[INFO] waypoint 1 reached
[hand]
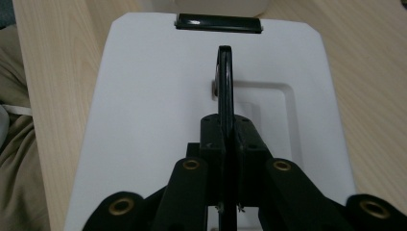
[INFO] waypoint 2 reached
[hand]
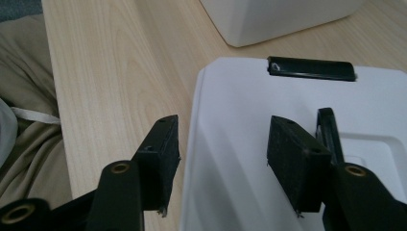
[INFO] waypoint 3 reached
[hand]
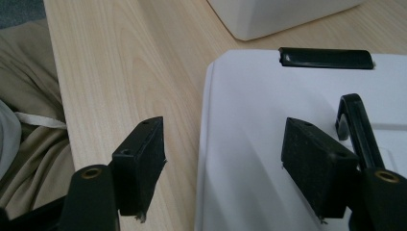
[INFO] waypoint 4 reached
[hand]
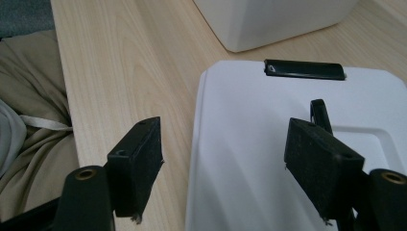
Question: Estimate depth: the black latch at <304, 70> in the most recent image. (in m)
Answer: Approximately 0.178 m

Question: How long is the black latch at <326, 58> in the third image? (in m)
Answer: Approximately 0.068 m

